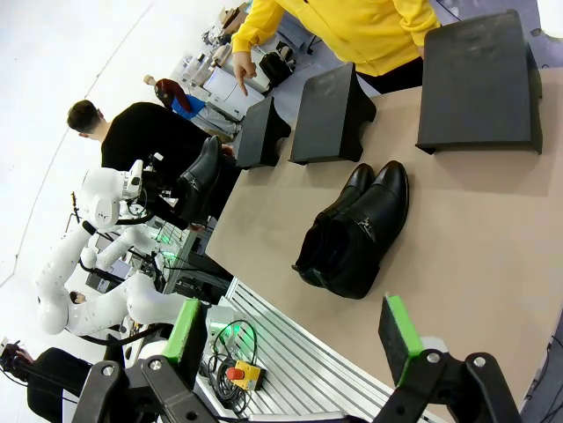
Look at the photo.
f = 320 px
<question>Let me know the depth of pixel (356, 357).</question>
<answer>0.497 meters</answer>
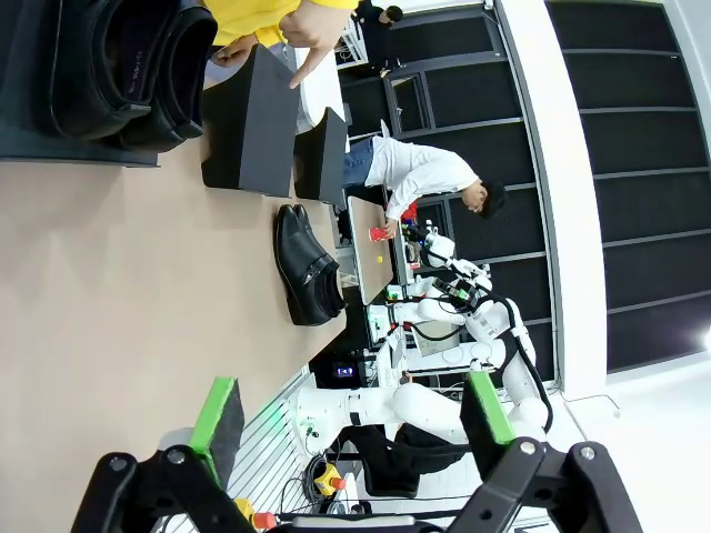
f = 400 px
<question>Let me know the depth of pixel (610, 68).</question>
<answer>3.681 meters</answer>
